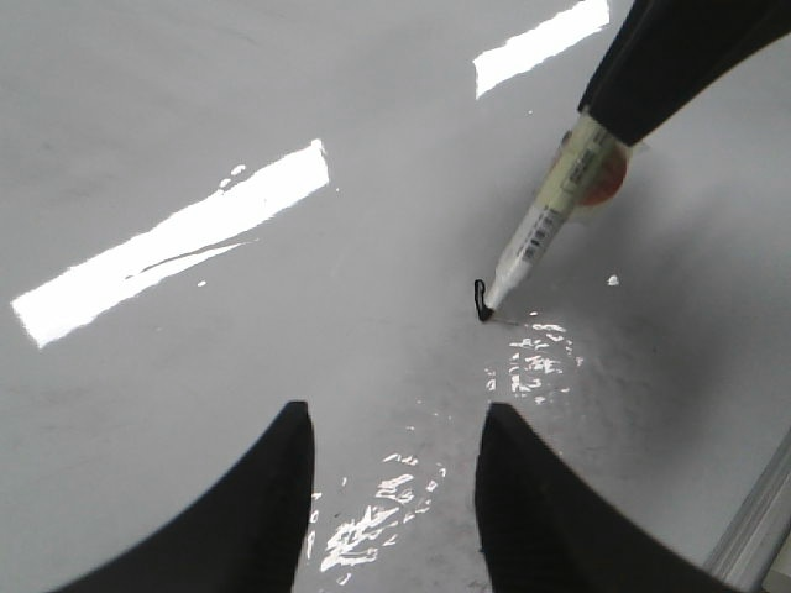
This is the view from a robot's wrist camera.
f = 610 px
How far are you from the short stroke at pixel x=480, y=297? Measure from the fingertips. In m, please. 0.157 m
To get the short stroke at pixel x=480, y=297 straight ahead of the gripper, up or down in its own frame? down
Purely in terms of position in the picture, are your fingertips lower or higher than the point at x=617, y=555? higher
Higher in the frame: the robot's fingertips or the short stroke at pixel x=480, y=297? the short stroke at pixel x=480, y=297
